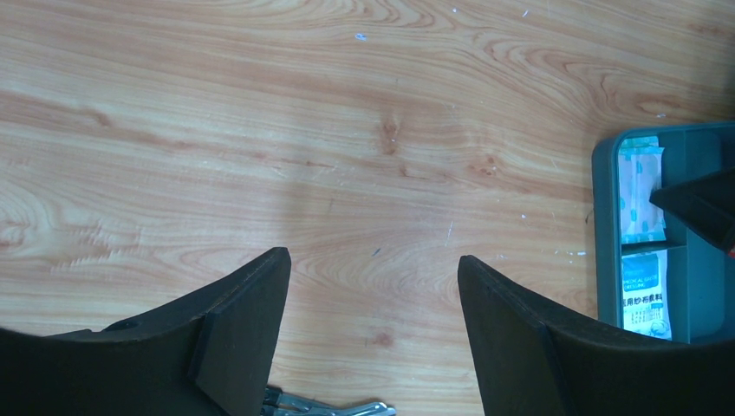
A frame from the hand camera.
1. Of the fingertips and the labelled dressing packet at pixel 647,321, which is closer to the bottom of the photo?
The labelled dressing packet at pixel 647,321
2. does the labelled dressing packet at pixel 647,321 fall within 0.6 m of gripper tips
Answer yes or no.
Yes
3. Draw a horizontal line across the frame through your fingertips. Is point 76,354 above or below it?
Below
